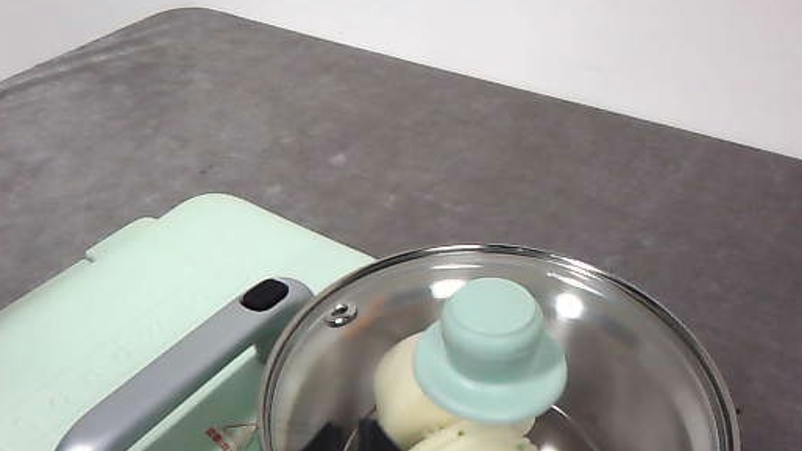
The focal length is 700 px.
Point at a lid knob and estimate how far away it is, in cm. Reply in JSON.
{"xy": [487, 364], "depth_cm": 21.5}
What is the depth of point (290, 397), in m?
0.27
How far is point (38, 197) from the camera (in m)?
0.62
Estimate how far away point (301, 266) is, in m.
0.39
